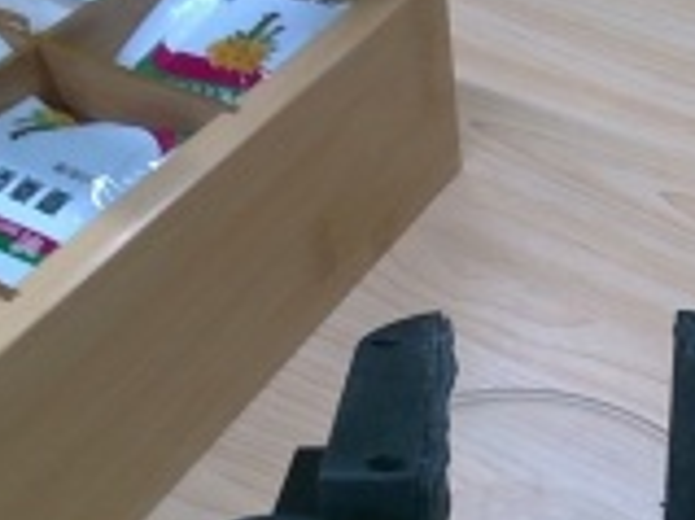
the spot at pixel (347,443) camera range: 3 in
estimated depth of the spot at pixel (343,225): 11 in
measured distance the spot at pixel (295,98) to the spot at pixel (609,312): 4 in
